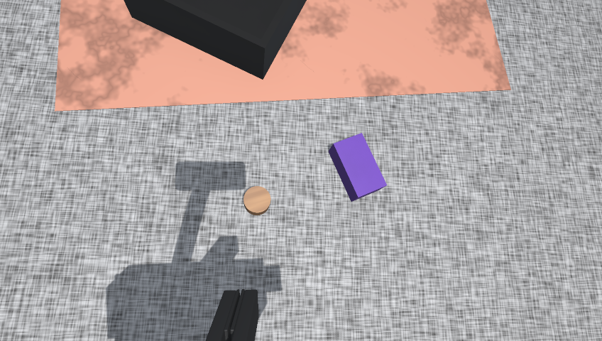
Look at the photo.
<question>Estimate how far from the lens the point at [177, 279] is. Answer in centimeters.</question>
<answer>Approx. 35.6 cm</answer>
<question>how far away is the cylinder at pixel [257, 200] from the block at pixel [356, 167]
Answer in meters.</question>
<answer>Approx. 0.110 m</answer>
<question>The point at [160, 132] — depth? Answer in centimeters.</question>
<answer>Approx. 39.2 cm</answer>
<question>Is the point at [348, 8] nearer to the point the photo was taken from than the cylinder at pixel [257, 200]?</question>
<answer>Nope</answer>
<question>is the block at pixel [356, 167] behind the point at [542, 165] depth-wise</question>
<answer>Nope</answer>
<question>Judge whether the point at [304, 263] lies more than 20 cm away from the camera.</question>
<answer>Yep</answer>
